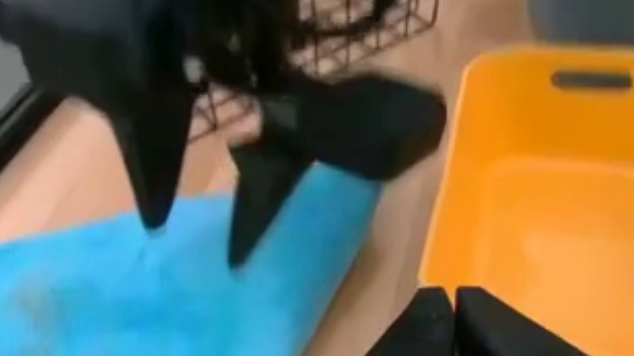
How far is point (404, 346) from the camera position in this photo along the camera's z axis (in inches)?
3.14

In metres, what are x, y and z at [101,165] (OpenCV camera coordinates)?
(-0.153, -0.008, 0.500)

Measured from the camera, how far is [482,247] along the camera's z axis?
38.8cm

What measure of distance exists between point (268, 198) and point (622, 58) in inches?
8.91

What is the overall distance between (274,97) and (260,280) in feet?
0.406

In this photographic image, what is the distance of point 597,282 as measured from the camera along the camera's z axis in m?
0.359

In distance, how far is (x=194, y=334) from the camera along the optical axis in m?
0.355

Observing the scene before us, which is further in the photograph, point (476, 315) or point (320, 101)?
point (320, 101)

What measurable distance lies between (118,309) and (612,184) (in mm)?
301

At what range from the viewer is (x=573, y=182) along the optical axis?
407 mm

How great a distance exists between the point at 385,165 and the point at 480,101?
0.159 m

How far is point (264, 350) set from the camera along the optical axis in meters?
0.338

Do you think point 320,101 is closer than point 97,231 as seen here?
Yes

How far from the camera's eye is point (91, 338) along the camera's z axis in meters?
0.370

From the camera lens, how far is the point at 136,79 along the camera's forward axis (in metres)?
0.229

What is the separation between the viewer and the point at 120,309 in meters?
0.375

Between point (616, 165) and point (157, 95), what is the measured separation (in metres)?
0.297

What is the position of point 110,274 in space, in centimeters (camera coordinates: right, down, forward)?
(-11.6, 5.5, 38.8)

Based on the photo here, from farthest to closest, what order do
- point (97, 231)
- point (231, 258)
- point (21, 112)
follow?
1. point (21, 112)
2. point (97, 231)
3. point (231, 258)

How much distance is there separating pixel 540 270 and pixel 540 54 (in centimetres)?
12.6

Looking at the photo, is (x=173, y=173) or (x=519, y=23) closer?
(x=173, y=173)

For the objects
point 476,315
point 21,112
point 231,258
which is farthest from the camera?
point 21,112

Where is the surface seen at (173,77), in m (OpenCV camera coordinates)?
(-0.048, -0.034, 0.235)
